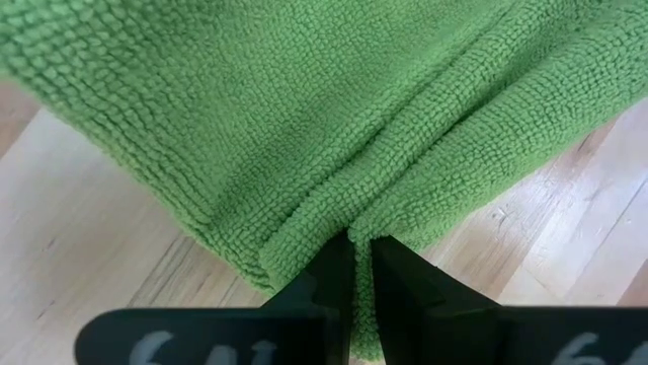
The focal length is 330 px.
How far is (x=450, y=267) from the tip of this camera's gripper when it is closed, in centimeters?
4.9

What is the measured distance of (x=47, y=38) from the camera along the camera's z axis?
74mm

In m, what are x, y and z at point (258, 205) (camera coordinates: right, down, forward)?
(-0.021, 0.006, 0.099)

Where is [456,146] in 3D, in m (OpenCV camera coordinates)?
(0.042, -0.013, 0.106)

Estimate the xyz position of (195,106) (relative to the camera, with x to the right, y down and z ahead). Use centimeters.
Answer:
(-3.7, -2.2, 9.1)

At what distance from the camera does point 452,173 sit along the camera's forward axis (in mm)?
103

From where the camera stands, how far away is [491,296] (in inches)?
5.78

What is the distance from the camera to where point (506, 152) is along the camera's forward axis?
0.11m

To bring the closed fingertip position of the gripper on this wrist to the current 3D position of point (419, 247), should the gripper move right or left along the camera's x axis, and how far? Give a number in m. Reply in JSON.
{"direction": "right", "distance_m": 0.021}

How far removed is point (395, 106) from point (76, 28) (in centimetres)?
8.8

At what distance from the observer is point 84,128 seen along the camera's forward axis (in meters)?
0.08

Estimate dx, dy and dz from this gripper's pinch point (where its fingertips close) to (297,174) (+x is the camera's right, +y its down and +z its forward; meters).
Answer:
(-0.019, -0.023, -0.008)

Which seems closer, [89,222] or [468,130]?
[89,222]

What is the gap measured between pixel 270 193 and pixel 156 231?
0.03 m

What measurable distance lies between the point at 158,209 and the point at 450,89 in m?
0.10

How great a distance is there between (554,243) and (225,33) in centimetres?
16.4

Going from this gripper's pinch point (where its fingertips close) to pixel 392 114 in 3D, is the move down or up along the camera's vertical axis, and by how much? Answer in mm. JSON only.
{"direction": "up", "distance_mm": 43}

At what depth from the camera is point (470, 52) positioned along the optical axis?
111 millimetres

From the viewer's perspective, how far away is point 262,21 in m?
0.10

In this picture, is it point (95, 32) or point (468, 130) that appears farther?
point (468, 130)

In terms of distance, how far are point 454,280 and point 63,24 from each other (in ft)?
0.34

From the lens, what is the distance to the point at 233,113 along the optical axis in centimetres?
9.7

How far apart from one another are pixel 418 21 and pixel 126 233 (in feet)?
0.37

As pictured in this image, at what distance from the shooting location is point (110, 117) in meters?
0.08

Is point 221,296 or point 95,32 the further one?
point 221,296
